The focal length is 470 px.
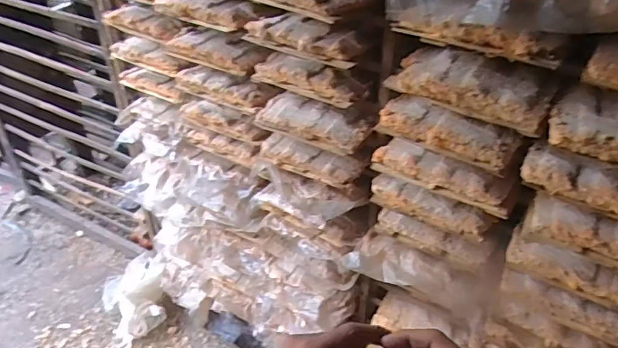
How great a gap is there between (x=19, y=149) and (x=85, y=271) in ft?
2.071

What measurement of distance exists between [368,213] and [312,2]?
1.586ft

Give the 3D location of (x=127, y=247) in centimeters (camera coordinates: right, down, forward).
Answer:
(-77.7, 31.6, 200.4)

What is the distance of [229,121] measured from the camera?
1.078m

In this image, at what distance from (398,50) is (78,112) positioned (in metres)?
1.812

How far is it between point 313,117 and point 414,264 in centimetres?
35.3

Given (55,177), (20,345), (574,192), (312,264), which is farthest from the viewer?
(55,177)

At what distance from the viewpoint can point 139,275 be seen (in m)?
1.711

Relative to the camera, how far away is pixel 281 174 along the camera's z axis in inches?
39.97

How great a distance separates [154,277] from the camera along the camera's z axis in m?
1.655

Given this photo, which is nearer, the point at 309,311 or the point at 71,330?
the point at 309,311

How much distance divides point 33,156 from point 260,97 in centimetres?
162.6

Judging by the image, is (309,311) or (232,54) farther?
(309,311)

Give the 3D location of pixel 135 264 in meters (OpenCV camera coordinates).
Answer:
(-0.657, 0.342, 1.771)

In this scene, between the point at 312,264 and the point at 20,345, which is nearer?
the point at 312,264

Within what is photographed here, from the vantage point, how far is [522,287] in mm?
814

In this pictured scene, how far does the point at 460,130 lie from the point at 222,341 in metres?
1.173

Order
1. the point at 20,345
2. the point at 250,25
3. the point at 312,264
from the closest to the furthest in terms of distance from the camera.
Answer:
the point at 250,25 → the point at 312,264 → the point at 20,345

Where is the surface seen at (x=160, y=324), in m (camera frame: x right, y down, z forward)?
(-0.529, 0.538, 1.673)

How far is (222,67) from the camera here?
39.71 inches

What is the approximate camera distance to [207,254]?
1436mm

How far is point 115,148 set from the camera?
2.294 meters

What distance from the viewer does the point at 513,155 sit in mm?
739
